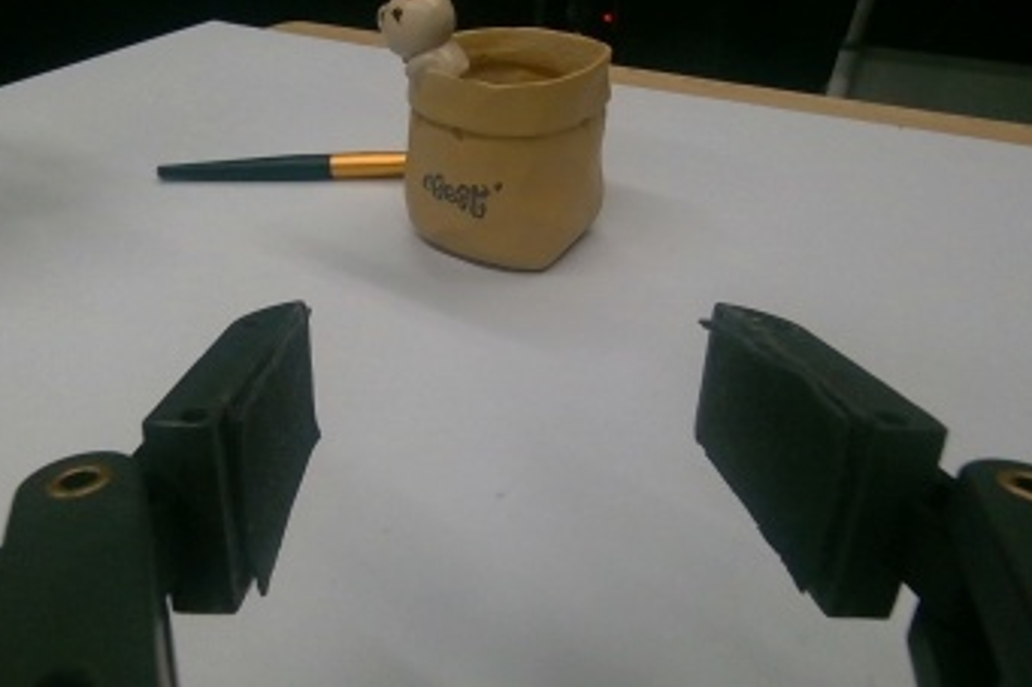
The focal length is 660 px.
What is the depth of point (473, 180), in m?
0.25
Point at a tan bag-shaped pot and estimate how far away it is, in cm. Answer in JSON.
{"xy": [506, 122], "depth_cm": 23.0}
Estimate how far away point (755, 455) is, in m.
0.09
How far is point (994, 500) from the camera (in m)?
0.06
